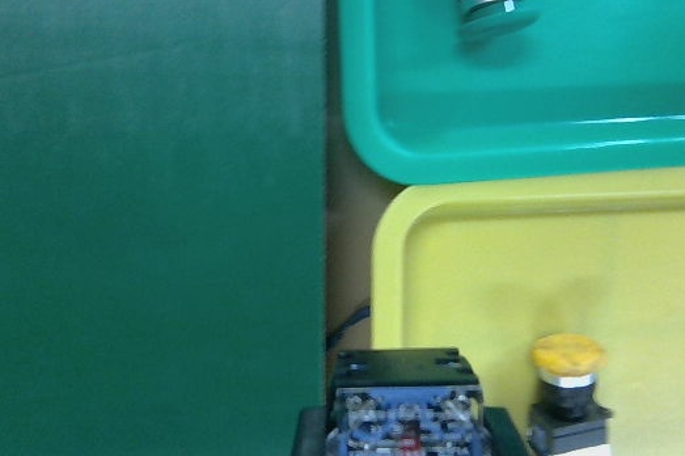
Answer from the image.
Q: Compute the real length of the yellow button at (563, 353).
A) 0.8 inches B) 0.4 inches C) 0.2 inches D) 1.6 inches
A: D)
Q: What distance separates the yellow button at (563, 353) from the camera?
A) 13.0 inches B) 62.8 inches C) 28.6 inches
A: A)
